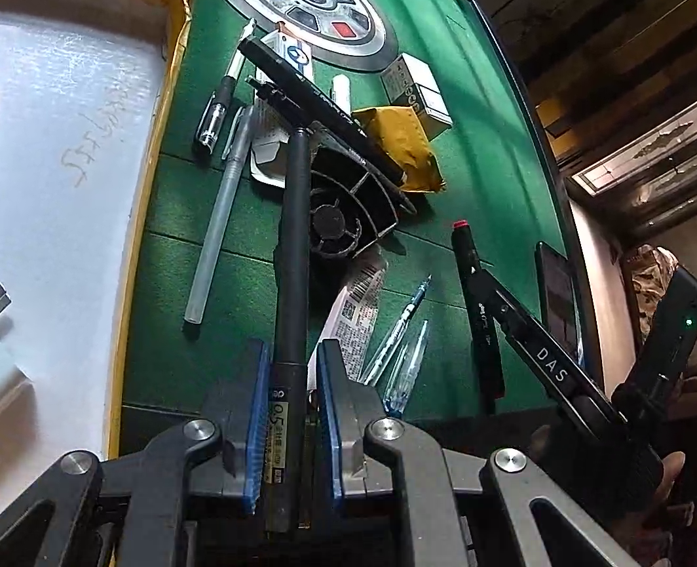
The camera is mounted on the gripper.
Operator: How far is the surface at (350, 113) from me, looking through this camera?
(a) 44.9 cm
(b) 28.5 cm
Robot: b
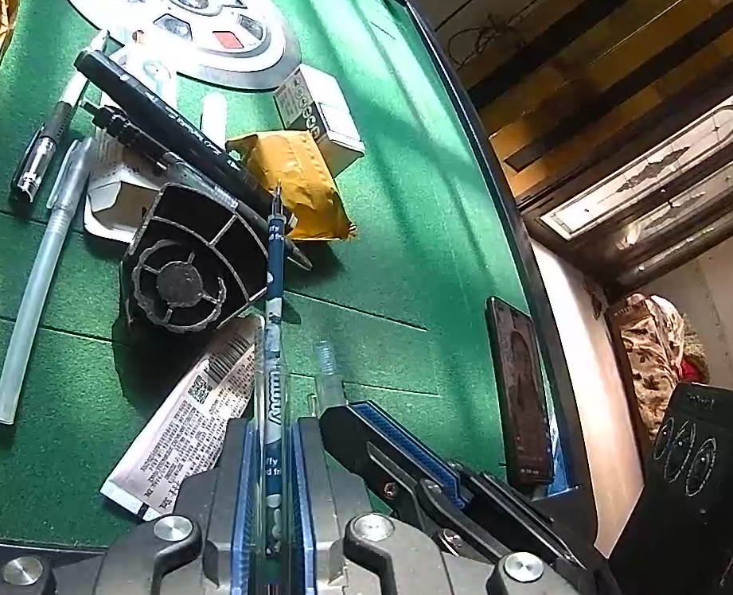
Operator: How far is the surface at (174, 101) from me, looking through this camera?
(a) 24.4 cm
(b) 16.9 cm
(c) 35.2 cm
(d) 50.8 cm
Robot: a
